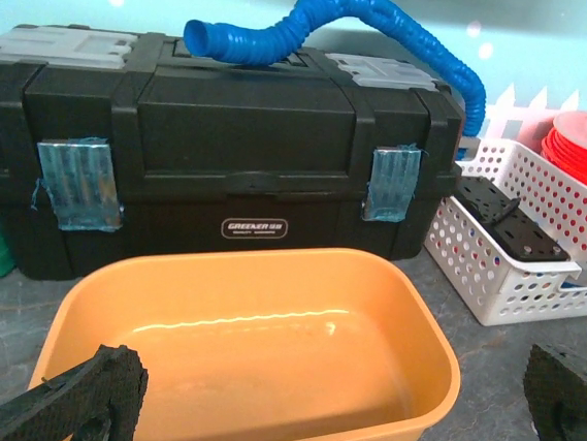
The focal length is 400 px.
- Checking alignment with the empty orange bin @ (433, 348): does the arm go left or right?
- Going by the photo, right.
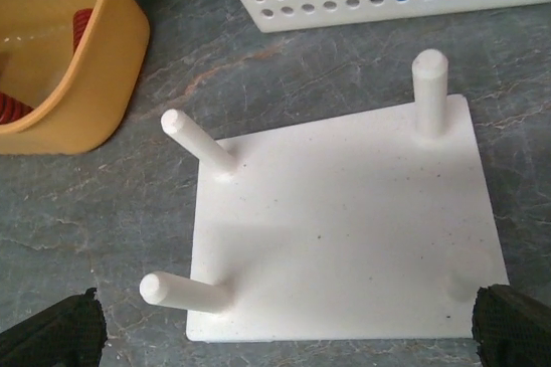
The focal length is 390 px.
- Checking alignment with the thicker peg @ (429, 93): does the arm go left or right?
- Going by the photo, right.
